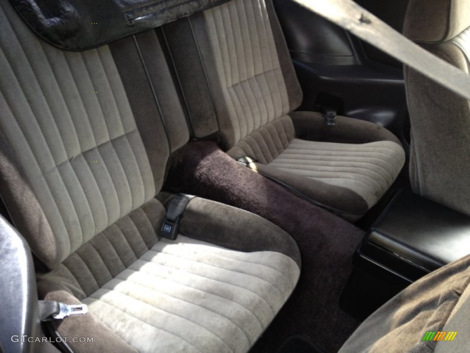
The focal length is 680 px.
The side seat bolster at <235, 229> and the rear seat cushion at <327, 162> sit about 0.4 m from each other.
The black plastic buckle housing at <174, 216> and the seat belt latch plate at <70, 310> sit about 0.4 m from each other.
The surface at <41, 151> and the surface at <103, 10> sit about 0.3 m from each other.
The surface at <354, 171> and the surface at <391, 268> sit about 0.5 m from each other.
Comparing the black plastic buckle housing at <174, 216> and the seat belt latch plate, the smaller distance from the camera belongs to the seat belt latch plate.
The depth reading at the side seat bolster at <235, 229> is 1.6 m.
